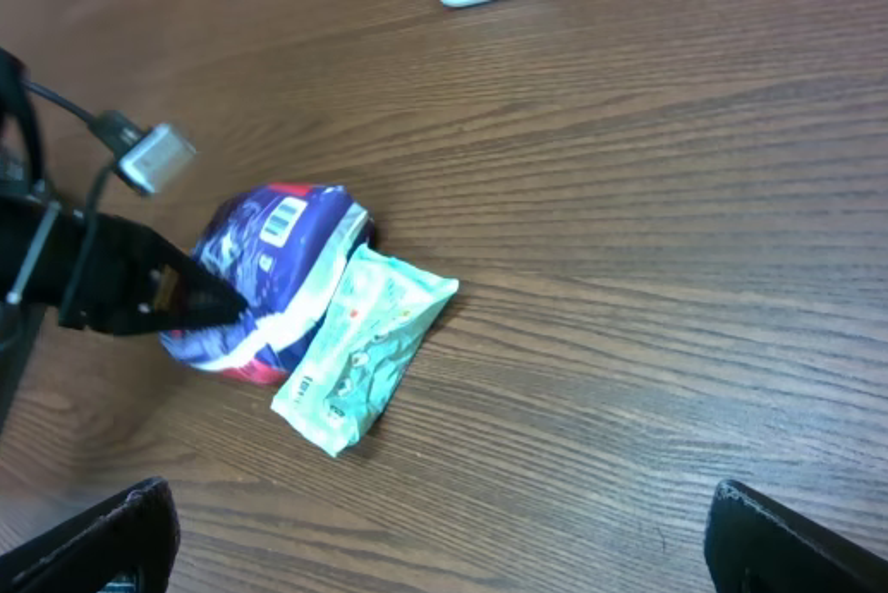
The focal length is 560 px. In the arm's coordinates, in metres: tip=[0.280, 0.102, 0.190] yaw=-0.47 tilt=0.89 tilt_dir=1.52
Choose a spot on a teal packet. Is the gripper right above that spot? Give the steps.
Teal packet: at (392, 298)
Spot straight below the gripper: (629, 515)
Offset right in the picture ~ -0.118 m
Offset up in the picture ~ 0.120 m
Picture right, in the arm's axes = (cos(yaw), sin(yaw)) = (cos(-0.47), sin(-0.47)) = (0.892, -0.453)
Picture up, in the arm's axes = (-sin(yaw), cos(yaw)) = (0.453, 0.892)
Move = offset right * picture right + offset up * picture up = -0.118 * (0.892, -0.453) + 0.120 * (0.453, 0.892) = (-0.051, 0.160) m
Goal = tip + move = (0.280, 0.102) + (-0.051, 0.160) = (0.229, 0.262) m
Length of the move = sqrt((-0.051)**2 + 0.160**2) = 0.168 m
Lined up (within 0.02 m)? 0.168 >= 0.02, so no
